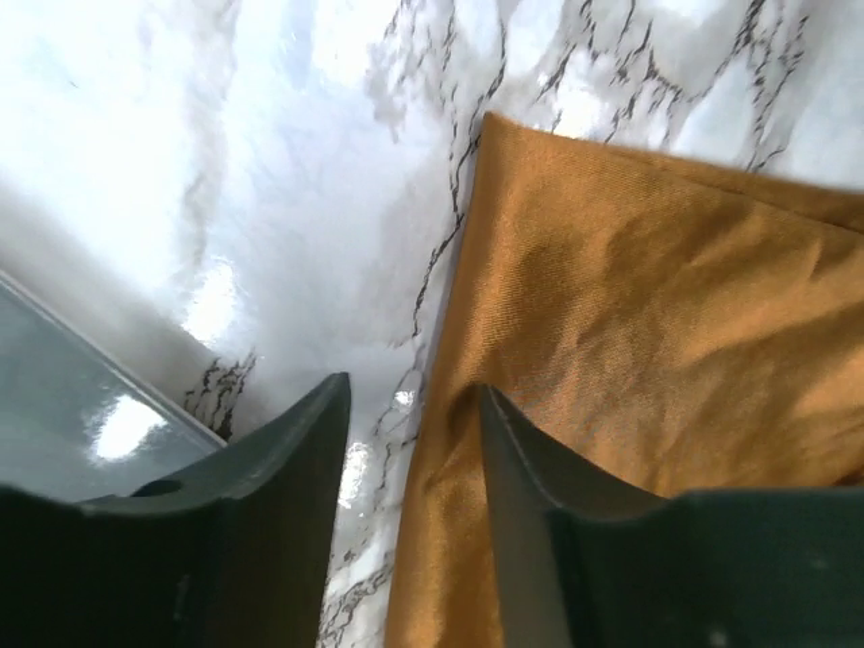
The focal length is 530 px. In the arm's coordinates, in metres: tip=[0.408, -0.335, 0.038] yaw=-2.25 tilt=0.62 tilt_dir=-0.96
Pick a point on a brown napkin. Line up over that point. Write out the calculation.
Brown napkin: pixel (664, 307)
Going straight down, the gripper lands at: (407, 382)
Error right in the image ~ 0.082 m
Error up in the image ~ 0.020 m
Image right, in the arm's axes = (cos(yaw), sin(yaw)) = (cos(-2.25), sin(-2.25)) = (-0.628, -0.778)
Image up, in the arm's axes = (-sin(yaw), cos(yaw)) = (0.778, -0.628)
Move = error right * image right + error up * image up = 0.082 * (-0.628, -0.778) + 0.020 * (0.778, -0.628) = (-0.036, -0.076) m
Target = tip + move = (0.408, -0.335) + (-0.036, -0.076) = (0.372, -0.411) m
Length of the move = sqrt((-0.036)**2 + (-0.076)**2) = 0.084 m
Lined up to begin with (within 0.02 m)? 0.084 >= 0.02, so no
